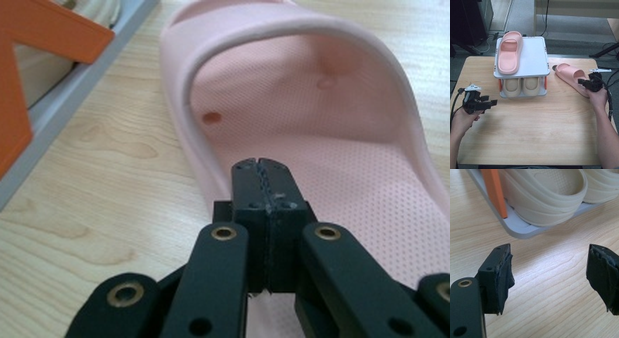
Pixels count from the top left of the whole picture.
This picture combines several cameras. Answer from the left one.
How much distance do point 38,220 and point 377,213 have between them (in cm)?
18.5

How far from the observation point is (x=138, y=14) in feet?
0.888

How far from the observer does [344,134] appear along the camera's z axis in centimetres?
16.5

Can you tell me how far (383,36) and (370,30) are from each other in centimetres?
1.1

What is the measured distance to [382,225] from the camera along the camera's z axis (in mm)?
121

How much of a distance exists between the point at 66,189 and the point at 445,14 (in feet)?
0.883

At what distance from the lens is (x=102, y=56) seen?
244 millimetres

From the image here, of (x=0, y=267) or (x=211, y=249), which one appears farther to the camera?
(x=0, y=267)

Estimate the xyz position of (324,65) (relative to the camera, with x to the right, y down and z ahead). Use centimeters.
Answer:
(5.9, -6.1, 17.9)

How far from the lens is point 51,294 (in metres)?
0.157

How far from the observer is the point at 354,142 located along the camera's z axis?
6.35 inches

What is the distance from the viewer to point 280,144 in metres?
0.172

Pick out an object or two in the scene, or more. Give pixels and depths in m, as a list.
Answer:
- pink slipper (330, 141): 0.166 m

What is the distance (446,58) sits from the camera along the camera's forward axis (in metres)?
0.178

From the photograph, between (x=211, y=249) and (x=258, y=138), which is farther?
(x=258, y=138)

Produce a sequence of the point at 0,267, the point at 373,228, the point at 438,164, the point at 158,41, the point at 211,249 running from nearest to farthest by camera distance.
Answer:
the point at 211,249 → the point at 373,228 → the point at 438,164 → the point at 0,267 → the point at 158,41

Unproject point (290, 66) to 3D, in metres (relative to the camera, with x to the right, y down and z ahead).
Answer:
(0.041, -0.064, 0.191)

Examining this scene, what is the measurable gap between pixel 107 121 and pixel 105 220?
0.252 feet
